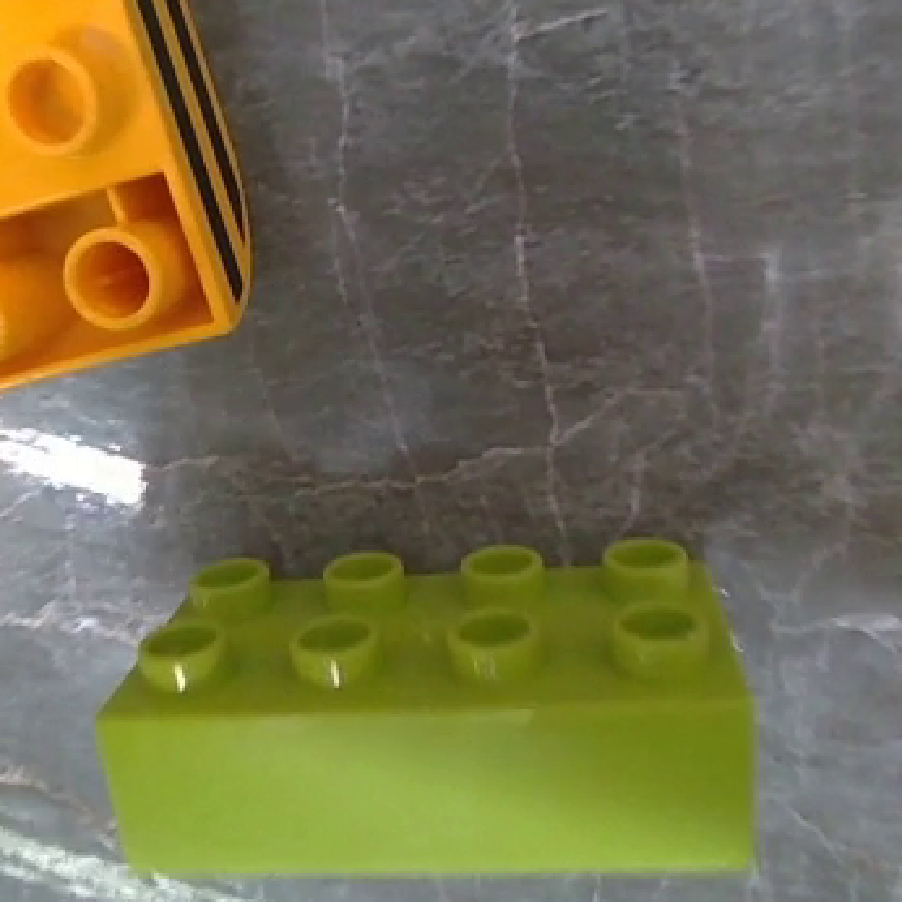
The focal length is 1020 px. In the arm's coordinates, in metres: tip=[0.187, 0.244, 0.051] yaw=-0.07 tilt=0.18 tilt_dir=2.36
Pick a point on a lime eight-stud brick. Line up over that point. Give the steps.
Lime eight-stud brick: pixel (509, 715)
Spot straight below the gripper: (453, 815)
Gap right in the image ≈ 0.005 m
Gap up in the image ≈ 0.011 m
Image right, in the arm's axes = (cos(yaw), sin(yaw)) = (cos(-0.07), sin(-0.07)) = (0.998, -0.070)
Image up, in the arm's axes = (-sin(yaw), cos(yaw)) = (0.070, 0.998)
Move = gap right × image right + gap up × image up = 0.005 × (0.998, -0.070) + 0.011 × (0.070, 0.998) = (0.006, 0.011) m
Goal = tip + move = (0.187, 0.244) + (0.006, 0.011) = (0.193, 0.255) m
Distance to move = √(0.006² + 0.011²) = 0.013 m
Lined up already (within 0.02 m)? 0.013 < 0.02, so yes
